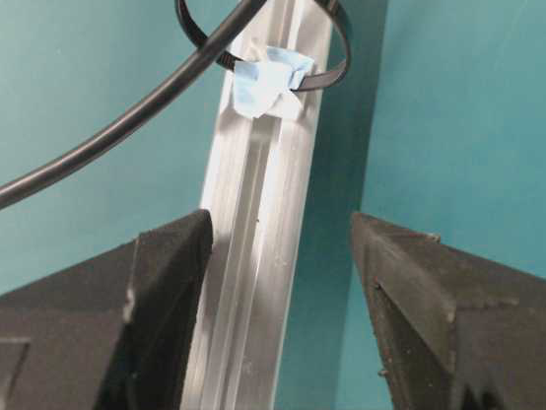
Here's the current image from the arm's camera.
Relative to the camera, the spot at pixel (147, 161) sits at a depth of 0.21 meters.
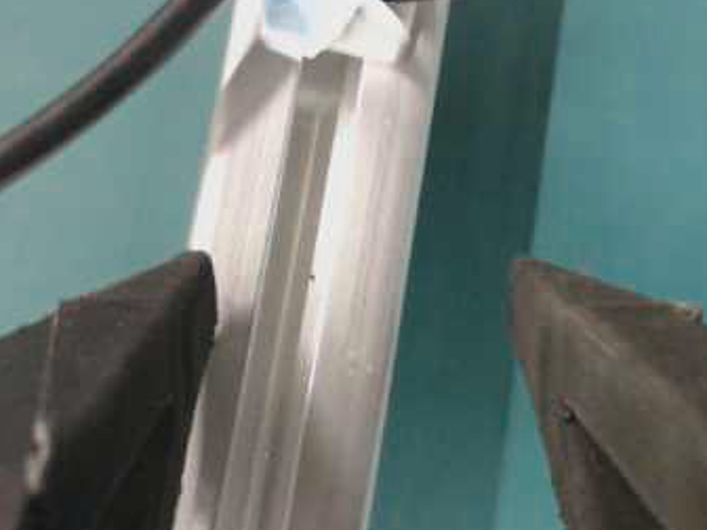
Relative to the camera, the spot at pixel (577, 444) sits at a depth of 0.13 meters.
